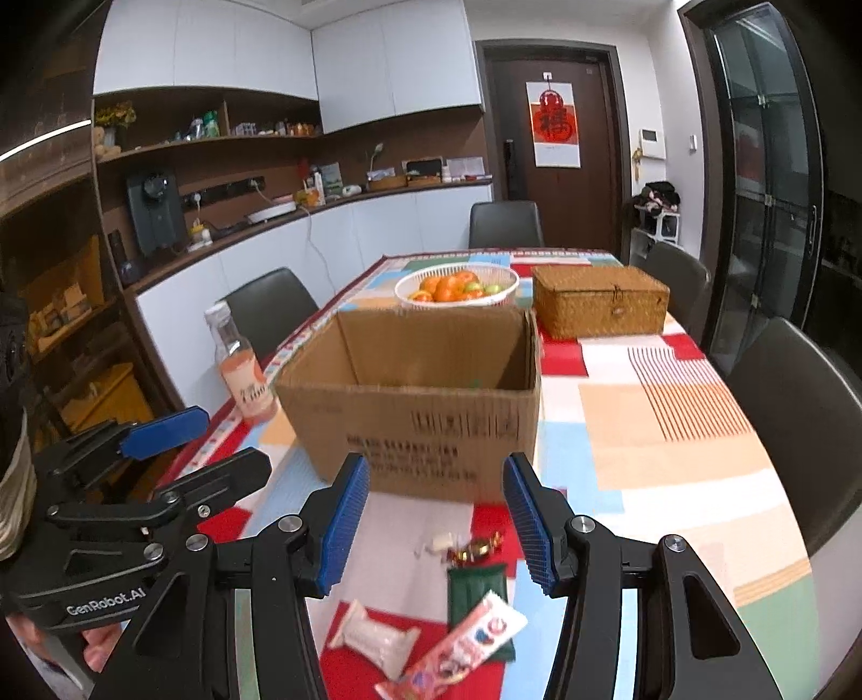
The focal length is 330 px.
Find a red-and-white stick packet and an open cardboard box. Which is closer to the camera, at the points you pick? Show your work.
Red-and-white stick packet: at (458, 655), depth ≈ 17.8 cm
Open cardboard box: at (421, 399), depth ≈ 24.1 cm
Compare the depths: 17.8 < 24.1
Answer: red-and-white stick packet
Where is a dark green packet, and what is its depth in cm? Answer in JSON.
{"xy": [477, 585], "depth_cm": 23.6}
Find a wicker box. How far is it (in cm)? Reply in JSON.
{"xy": [601, 302], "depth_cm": 52.2}
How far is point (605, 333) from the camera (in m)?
0.554
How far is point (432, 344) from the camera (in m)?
0.384
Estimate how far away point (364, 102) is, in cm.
151.1
